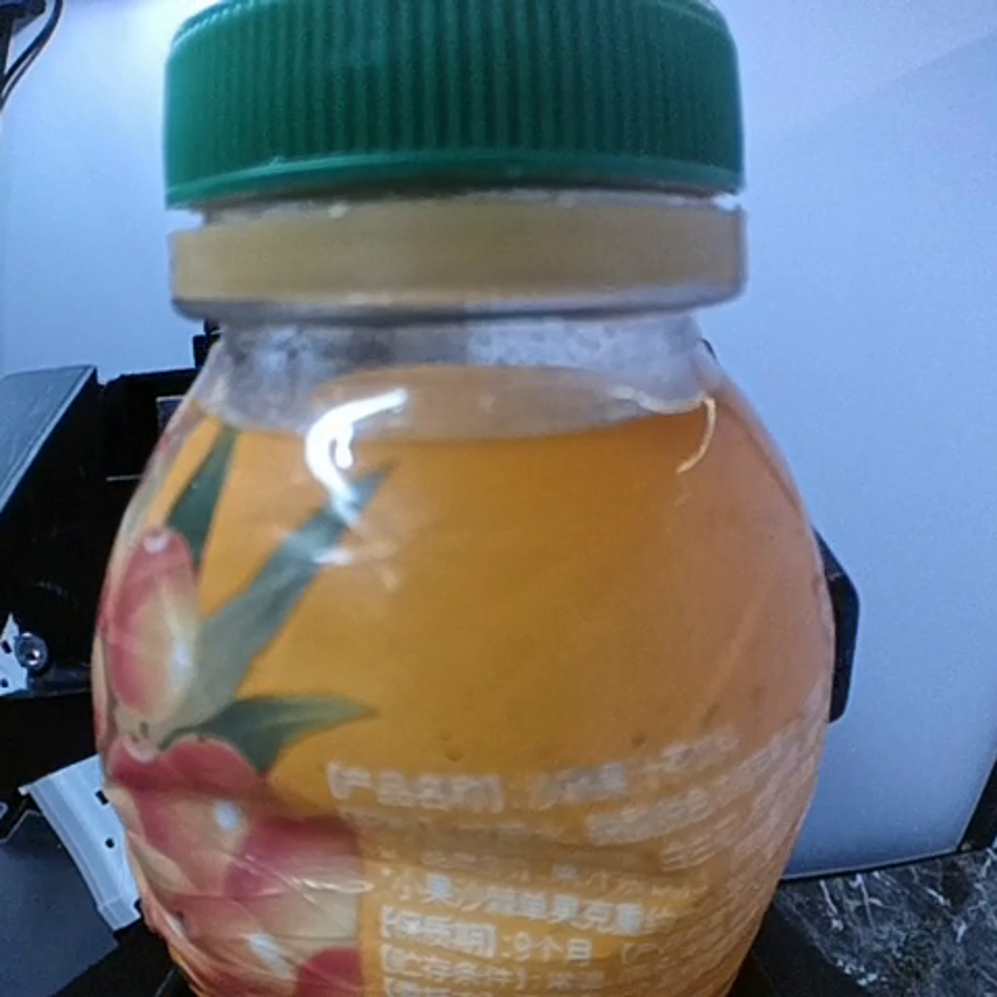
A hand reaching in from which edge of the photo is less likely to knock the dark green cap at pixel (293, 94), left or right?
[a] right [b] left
[a]
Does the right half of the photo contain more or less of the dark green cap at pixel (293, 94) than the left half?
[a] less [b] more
[a]
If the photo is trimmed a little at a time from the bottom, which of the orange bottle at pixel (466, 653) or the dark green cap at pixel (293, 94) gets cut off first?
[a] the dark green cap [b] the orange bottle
[b]
